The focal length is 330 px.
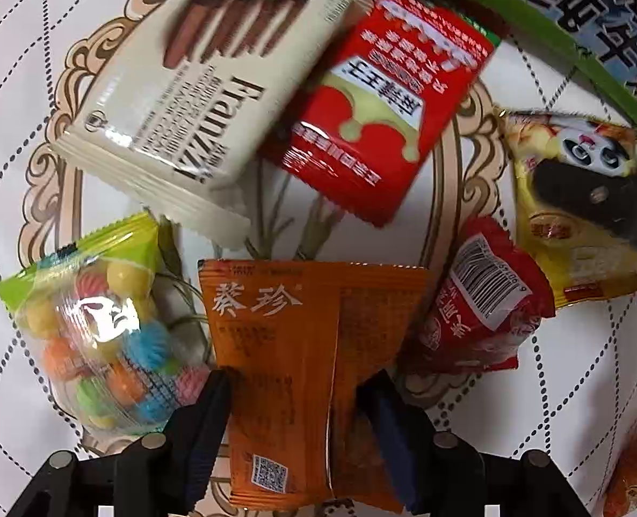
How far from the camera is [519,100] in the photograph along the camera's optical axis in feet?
0.40

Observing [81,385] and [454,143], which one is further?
[454,143]

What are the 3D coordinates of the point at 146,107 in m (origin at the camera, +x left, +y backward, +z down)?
(0.058, -0.096, -0.054)

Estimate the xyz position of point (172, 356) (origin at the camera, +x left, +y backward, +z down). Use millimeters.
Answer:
(52, -106, 34)

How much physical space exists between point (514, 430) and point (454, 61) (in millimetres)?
178

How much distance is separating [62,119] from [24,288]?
7.5 cm

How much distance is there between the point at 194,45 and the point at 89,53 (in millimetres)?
64

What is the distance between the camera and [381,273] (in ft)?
0.31

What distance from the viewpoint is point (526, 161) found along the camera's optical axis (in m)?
0.12

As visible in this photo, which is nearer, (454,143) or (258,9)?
(258,9)

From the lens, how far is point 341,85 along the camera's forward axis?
114 mm

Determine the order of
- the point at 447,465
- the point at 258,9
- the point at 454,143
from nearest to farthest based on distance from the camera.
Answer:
the point at 447,465 < the point at 258,9 < the point at 454,143

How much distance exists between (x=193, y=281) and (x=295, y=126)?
69mm

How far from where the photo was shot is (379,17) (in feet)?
0.36

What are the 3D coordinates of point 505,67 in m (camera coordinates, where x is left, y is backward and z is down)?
(-0.091, -0.122, -0.095)

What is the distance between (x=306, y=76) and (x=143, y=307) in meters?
0.10

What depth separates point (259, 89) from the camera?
100 mm

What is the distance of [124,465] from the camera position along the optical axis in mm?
60

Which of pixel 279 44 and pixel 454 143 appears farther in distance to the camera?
pixel 454 143

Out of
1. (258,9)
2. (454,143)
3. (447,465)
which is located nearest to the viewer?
(447,465)

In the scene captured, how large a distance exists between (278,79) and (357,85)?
0.105ft

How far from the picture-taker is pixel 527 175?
0.12 m

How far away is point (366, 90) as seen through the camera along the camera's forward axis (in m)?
0.11
